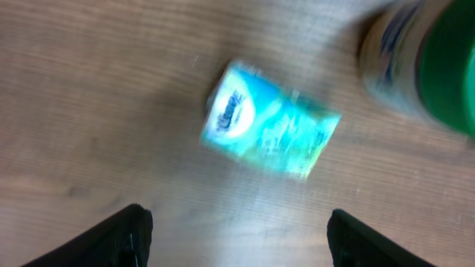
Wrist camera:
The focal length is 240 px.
Would pushing the green round lid toward the gripper mean moving it leftward in the camera's view?
yes
Suppose another picture is butted against this photo's right edge. Is the green round lid nearer that shared border than the opposite edge?
yes
